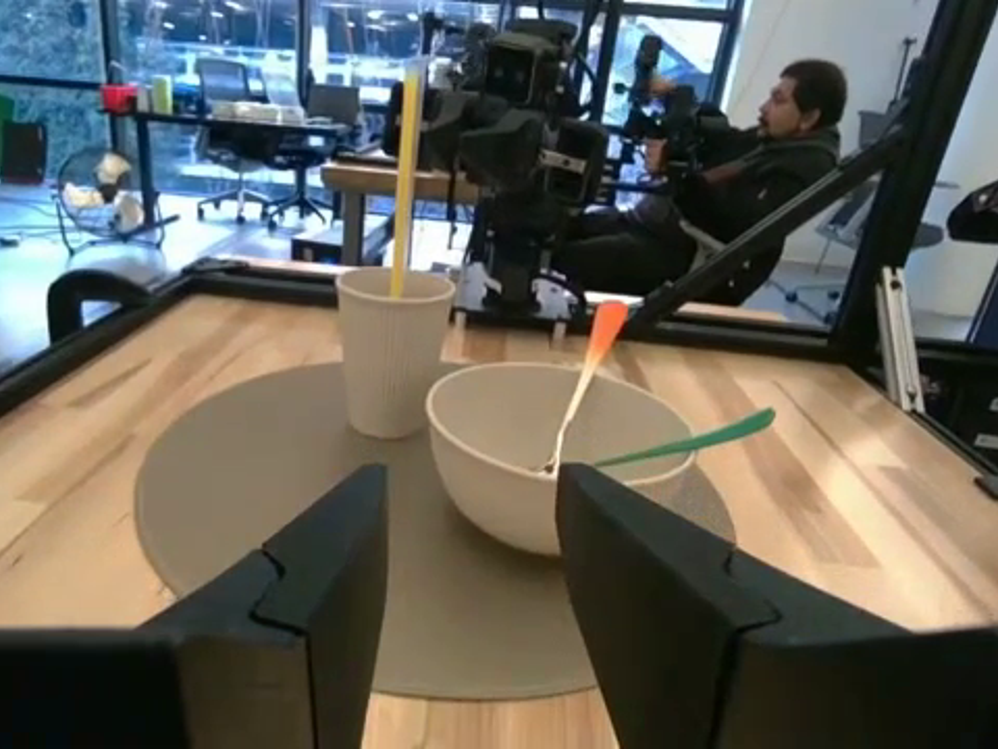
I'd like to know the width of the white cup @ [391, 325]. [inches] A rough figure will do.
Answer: ~3 in
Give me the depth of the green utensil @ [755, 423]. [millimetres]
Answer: ~337 mm
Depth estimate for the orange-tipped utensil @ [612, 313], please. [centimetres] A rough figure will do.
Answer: ~46 cm
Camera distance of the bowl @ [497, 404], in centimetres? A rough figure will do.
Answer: ~44 cm
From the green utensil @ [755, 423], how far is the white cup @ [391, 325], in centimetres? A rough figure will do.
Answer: ~23 cm
